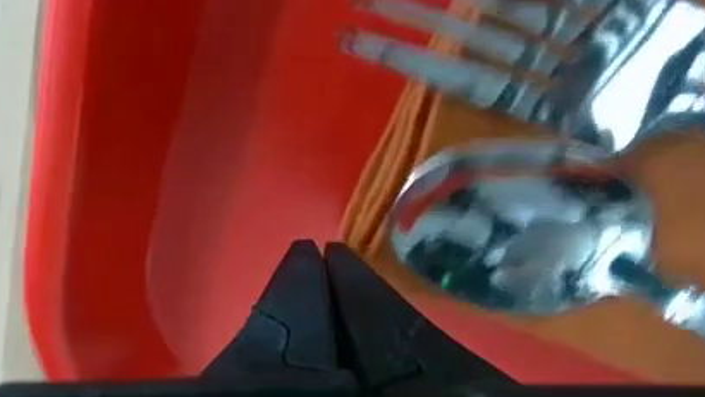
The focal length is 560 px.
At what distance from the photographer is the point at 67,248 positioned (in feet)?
0.398

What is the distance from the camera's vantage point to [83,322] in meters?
0.133

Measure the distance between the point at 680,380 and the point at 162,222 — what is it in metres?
0.127

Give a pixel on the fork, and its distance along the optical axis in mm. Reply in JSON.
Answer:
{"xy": [509, 18], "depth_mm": 104}

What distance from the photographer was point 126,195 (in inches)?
4.84

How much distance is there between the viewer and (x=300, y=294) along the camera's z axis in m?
0.082

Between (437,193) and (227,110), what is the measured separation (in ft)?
0.157

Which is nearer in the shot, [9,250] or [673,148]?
[673,148]

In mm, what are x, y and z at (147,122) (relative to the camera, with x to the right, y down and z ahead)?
(-45, -17, 116)

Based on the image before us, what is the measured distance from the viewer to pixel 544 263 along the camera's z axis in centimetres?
12.5

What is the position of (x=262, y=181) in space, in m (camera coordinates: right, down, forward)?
(-0.021, -0.004, 0.125)

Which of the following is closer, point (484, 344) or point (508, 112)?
point (508, 112)

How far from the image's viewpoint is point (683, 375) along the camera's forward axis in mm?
140

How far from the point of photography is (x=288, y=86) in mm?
115

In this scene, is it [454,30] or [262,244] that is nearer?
[454,30]

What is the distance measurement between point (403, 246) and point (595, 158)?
0.042m

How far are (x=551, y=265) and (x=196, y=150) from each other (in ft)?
0.265

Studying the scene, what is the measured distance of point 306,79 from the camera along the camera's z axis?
0.114 meters
